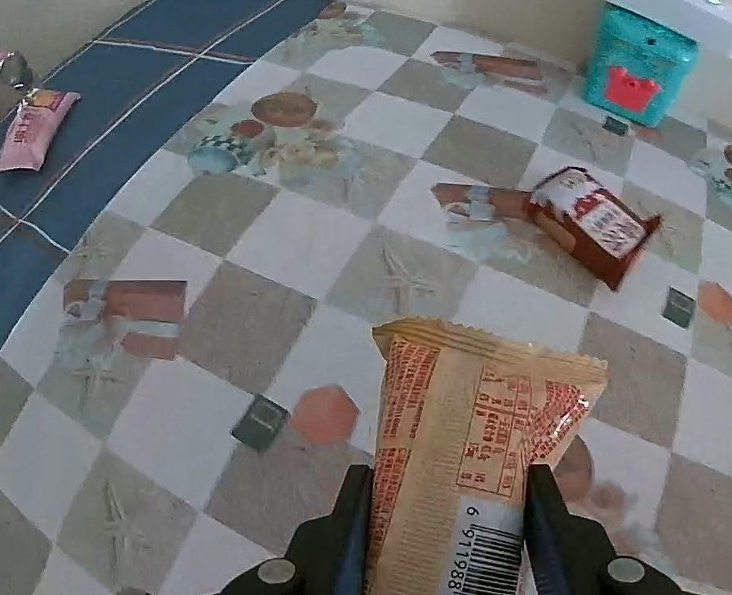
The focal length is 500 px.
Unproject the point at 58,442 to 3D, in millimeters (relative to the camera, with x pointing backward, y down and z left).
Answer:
(-222, 71, 171)

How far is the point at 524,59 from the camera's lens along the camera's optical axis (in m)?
0.39

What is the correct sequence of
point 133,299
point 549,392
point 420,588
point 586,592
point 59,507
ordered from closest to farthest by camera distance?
point 586,592 → point 420,588 → point 549,392 → point 59,507 → point 133,299

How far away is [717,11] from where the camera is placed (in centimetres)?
24.7

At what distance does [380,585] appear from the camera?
0.09m

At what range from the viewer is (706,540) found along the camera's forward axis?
0.585ft

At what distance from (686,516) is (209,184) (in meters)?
0.34

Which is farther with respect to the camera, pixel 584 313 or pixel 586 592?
pixel 584 313

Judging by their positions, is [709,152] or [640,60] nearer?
[640,60]

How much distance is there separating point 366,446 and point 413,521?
0.402 feet

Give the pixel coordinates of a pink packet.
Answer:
(34, 131)

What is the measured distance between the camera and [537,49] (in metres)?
0.41

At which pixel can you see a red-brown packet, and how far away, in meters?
(595, 222), 0.254 meters

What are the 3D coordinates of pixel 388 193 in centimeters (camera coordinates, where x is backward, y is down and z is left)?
(-30.1, -6.5, -1.3)

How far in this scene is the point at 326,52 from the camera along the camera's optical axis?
0.40 metres

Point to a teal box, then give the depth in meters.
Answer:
(643, 65), 0.300 meters

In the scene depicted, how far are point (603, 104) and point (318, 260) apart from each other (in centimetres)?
27.1

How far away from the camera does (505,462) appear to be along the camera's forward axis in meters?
0.10

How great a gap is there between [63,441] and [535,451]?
0.785ft

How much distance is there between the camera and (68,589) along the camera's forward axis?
180mm
